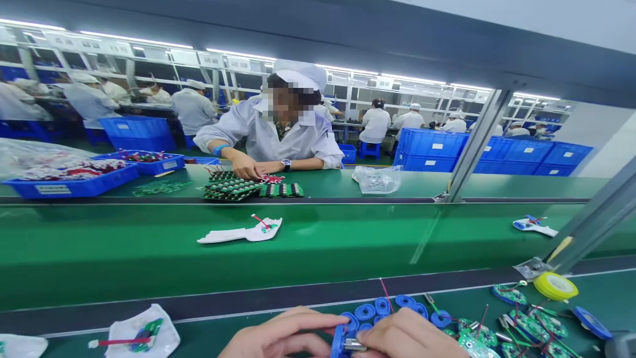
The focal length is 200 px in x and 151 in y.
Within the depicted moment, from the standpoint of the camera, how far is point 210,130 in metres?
0.903

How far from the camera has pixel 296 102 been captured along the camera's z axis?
78.2 cm

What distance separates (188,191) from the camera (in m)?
0.696

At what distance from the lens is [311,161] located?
0.925 metres

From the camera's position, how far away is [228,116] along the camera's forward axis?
947 millimetres

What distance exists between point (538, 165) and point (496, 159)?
0.750m

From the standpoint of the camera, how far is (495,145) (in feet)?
5.698

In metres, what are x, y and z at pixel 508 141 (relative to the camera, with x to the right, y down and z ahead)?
(1.976, -0.536, 1.682)

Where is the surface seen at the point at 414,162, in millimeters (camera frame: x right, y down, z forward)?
(961, -217, 1815)

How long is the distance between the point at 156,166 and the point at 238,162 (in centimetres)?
29.4

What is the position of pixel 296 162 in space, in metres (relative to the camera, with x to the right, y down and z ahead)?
(-0.087, -0.094, 0.923)

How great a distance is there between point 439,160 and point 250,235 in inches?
77.18

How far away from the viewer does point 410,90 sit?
148.56 inches

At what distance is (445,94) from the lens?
348.2cm

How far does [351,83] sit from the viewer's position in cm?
342.3

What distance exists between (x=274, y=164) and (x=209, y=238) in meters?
0.462
